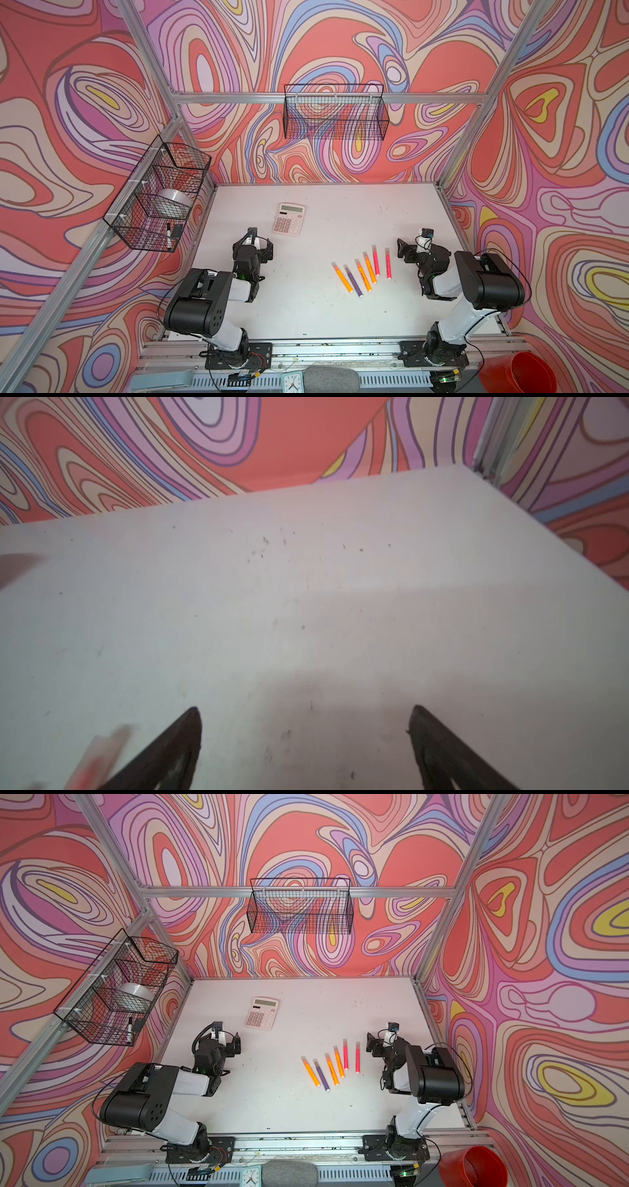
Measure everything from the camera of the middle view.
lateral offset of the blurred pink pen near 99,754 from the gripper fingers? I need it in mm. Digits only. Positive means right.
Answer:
-131
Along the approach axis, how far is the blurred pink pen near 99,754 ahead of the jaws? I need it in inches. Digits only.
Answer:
0.9
